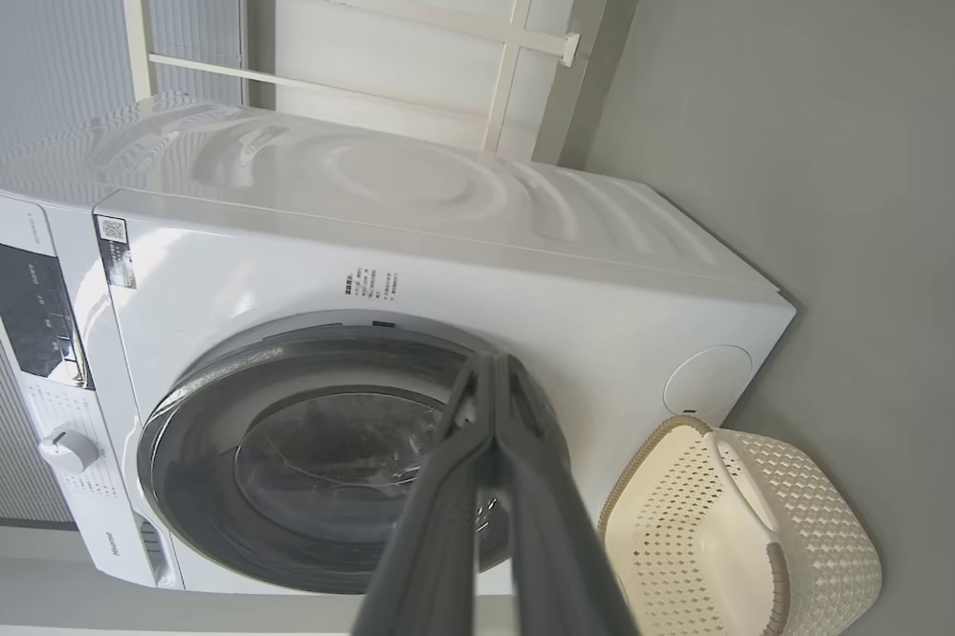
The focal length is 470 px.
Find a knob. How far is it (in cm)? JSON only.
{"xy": [67, 449], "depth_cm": 47.3}
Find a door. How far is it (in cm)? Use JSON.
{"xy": [193, 482], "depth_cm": 48.7}
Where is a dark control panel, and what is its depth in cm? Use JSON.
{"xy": [25, 306], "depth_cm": 40.2}
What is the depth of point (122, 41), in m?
0.99
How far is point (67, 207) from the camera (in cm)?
35.9
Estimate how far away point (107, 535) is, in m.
0.58
